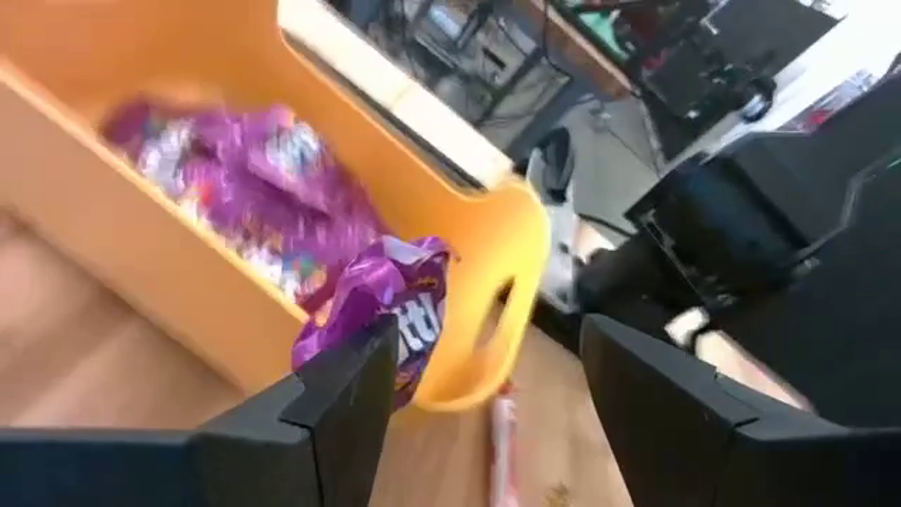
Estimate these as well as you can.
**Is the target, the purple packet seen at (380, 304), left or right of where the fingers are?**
left

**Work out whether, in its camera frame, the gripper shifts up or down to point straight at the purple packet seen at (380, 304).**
up

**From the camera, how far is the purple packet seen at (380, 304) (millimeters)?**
98 mm

